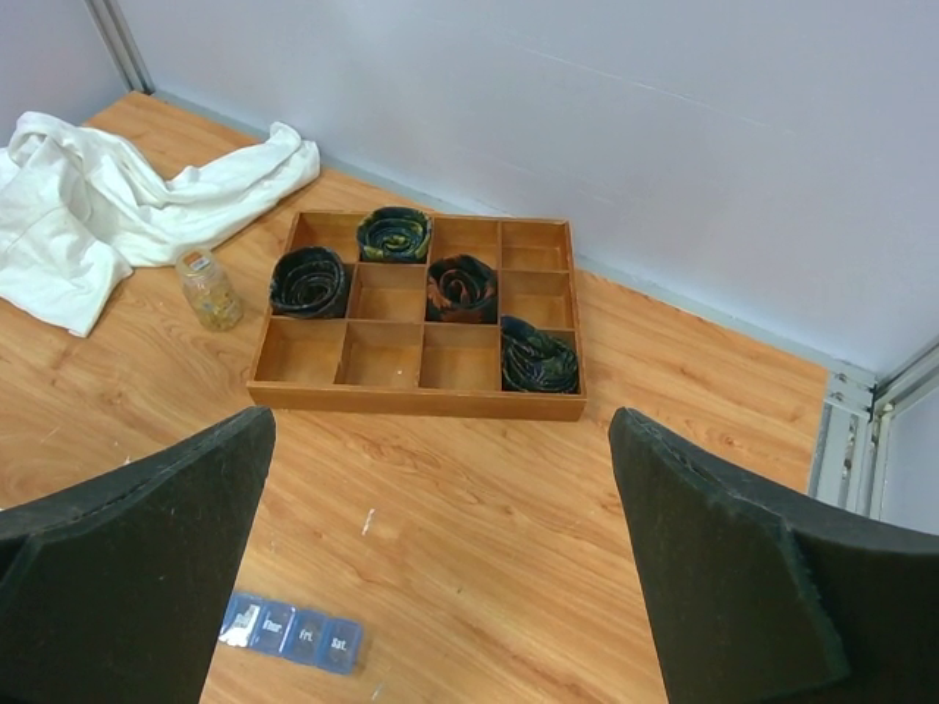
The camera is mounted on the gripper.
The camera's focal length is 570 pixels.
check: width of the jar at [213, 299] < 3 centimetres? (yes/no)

no

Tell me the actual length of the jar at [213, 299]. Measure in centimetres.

10.0 centimetres

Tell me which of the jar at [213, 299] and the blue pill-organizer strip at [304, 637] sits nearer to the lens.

the blue pill-organizer strip

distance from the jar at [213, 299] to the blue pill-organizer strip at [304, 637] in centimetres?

36.8 centimetres

